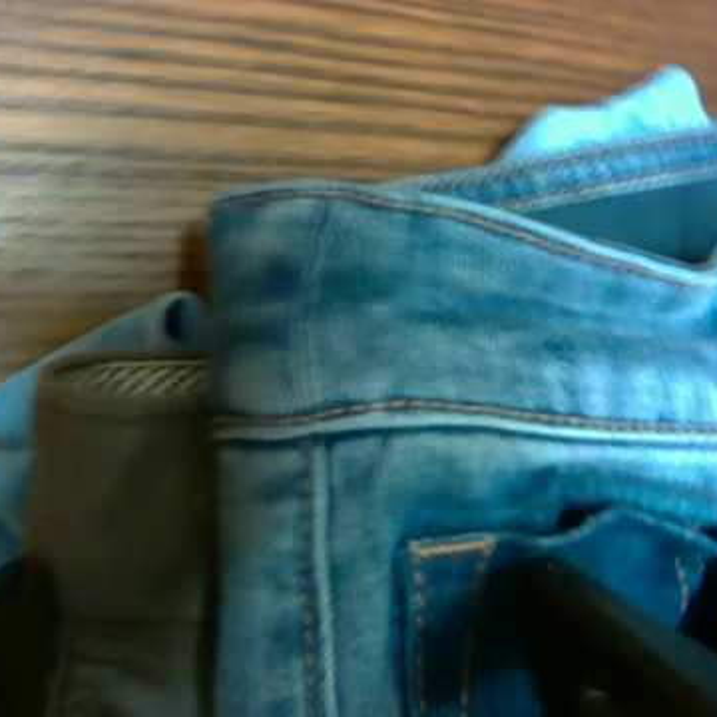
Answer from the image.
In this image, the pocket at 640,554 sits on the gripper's right.
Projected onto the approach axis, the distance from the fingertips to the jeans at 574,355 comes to 0.02 meters.
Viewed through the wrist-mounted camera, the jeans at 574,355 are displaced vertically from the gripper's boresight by 0.03 meters up.
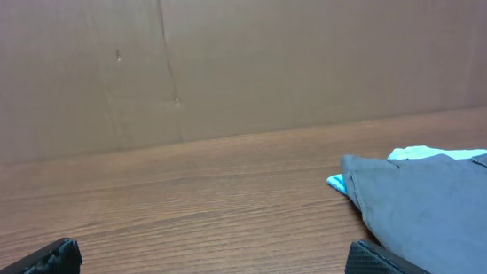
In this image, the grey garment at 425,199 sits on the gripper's right.
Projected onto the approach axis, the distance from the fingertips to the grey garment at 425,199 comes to 0.19 meters.
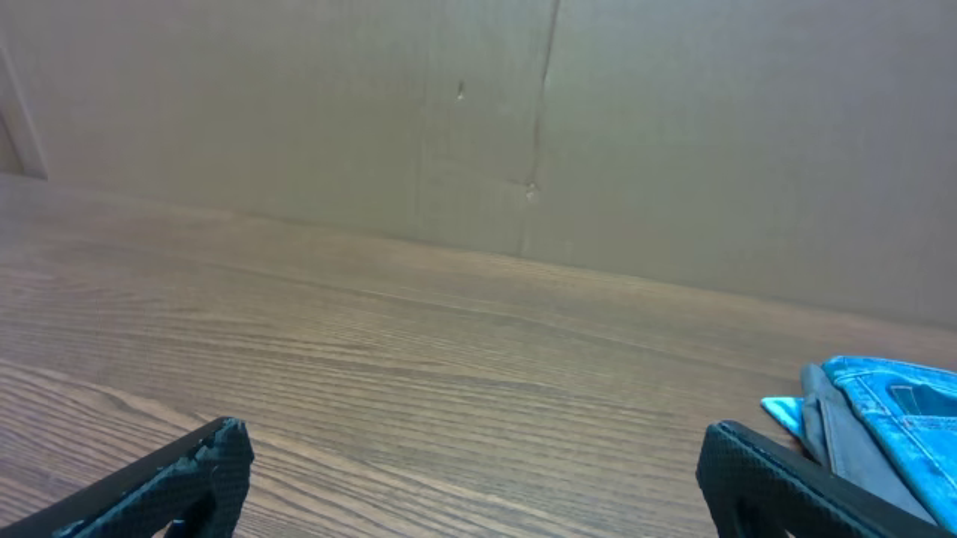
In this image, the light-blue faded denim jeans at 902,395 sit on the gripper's right.
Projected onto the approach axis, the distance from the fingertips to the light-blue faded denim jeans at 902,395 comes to 0.20 meters.
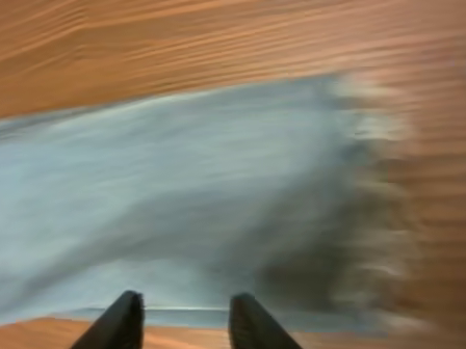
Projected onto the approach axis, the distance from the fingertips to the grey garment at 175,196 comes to 0.13 meters.
